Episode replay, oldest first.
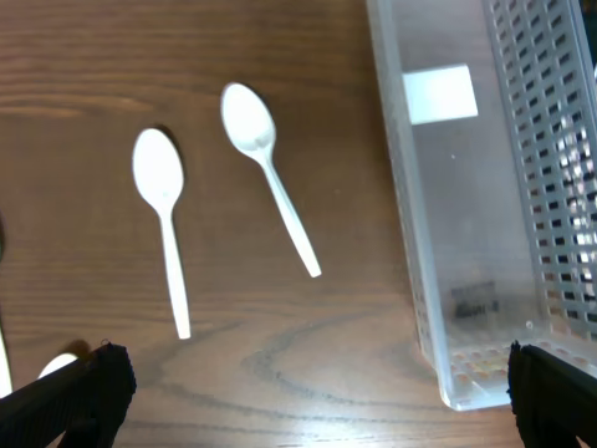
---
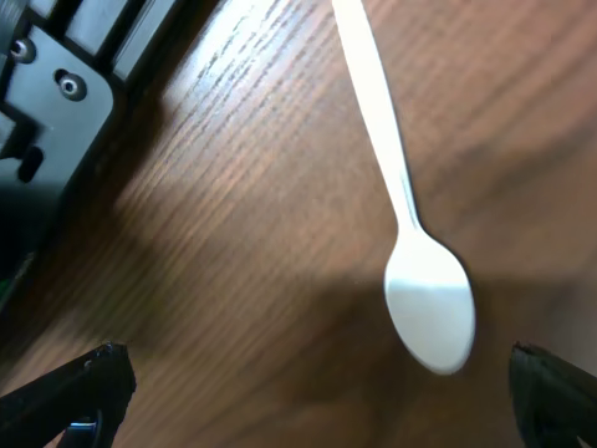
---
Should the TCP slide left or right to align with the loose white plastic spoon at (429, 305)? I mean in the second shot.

Right

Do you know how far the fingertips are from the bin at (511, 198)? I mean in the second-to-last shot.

29.8 cm

